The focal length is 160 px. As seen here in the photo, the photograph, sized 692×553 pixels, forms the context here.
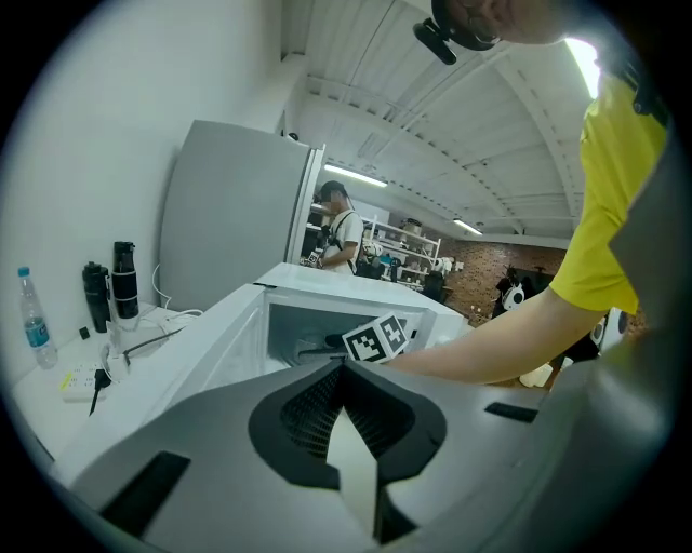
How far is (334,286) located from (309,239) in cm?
281.0

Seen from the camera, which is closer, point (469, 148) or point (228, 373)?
point (228, 373)

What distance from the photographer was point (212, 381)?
94mm

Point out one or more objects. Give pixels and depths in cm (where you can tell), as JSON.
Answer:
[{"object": "person", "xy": [340, 221], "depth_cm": 128.4}, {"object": "microwave", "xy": [270, 323]}]

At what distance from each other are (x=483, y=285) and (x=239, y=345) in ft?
18.13

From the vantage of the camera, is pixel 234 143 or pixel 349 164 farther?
pixel 349 164

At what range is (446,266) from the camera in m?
4.50

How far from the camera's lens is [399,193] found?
11.364 feet

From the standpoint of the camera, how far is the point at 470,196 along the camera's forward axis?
2.66 m

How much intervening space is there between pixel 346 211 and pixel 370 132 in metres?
1.67

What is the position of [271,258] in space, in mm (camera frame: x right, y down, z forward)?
(-276, -71, 593)

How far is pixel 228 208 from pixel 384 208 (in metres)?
4.06

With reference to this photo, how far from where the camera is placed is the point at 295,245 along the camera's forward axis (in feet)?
1.99

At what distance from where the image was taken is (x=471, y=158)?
1.69m

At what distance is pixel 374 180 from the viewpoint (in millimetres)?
2614

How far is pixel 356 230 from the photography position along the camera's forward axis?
1215mm

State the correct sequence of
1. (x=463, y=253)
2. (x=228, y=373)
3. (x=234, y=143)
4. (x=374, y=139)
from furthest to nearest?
(x=463, y=253)
(x=374, y=139)
(x=234, y=143)
(x=228, y=373)

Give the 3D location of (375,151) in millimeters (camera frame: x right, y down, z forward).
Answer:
(525, -2093, 2306)
